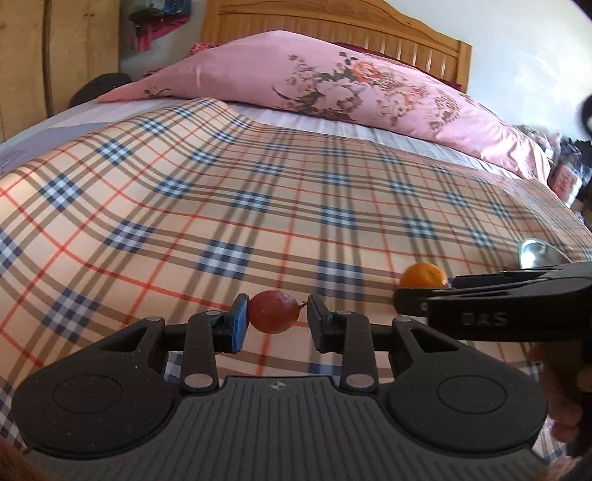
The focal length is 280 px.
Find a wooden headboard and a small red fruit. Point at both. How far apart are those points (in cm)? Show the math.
Wooden headboard: pixel (369, 24), depth ≈ 140.1 cm
Small red fruit: pixel (274, 311), depth ≈ 13.8 cm
Gap across the image ≈ 157.9 cm
Depth gap = 140.1 - 13.8 = 126.3 cm
Total distance = √(gap across the image² + depth gap²) = √(157.9² + 126.3²) = 202.2 cm
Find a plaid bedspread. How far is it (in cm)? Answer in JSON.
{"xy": [167, 212], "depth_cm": 27.4}
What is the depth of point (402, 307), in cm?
18.8
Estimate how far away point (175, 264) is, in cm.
21.8
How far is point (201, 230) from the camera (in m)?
0.257
